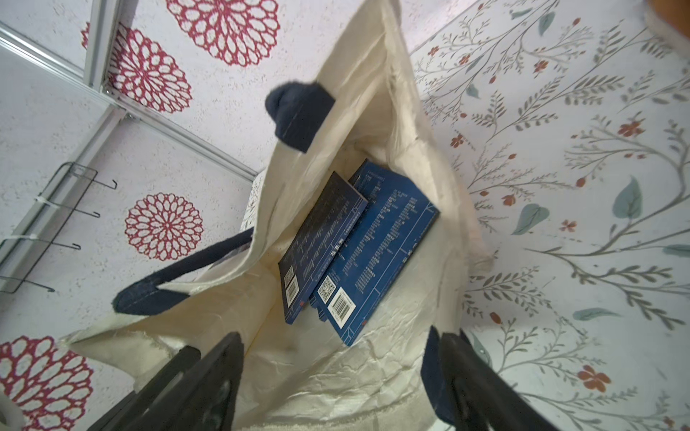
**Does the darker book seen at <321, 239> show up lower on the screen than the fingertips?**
no

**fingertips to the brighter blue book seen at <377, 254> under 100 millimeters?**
no

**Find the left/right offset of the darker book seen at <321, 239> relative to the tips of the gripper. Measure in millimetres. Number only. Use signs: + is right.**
-31

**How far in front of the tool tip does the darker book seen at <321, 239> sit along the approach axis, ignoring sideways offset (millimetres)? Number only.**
224

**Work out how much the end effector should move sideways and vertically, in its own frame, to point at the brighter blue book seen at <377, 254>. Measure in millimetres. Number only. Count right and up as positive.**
40, -83

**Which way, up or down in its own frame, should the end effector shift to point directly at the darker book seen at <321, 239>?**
down

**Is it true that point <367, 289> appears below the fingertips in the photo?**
no

